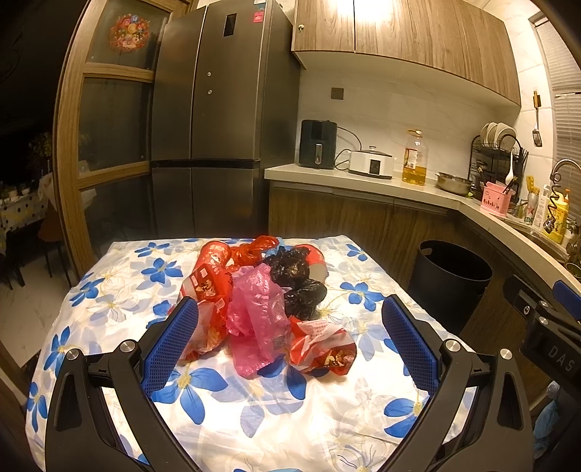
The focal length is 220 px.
I need to know: is the flowered tablecloth near (254, 417) nearer the camera than the spot at pixel (270, 170) is? Reply YES or NO.
Answer:
YES
Is the spot at pixel (237, 400) nearer to the camera than the spot at pixel (149, 301), or the other way round?
Answer:
spot at pixel (237, 400)
dist the flowered tablecloth near (254, 417) to the spot at pixel (127, 219) (centimeters)? Number only.
Answer:
137.3
What's the depth of the spot at pixel (252, 375) in this frame (centimeters)? Number only.
Answer:
24.1
Report the depth value at the spot at pixel (445, 133). Use centimeters. Number only.
Answer:
116.2
What's the camera depth reading for the spot at pixel (344, 365) (centimeters)? Number only.
Answer:
24.2
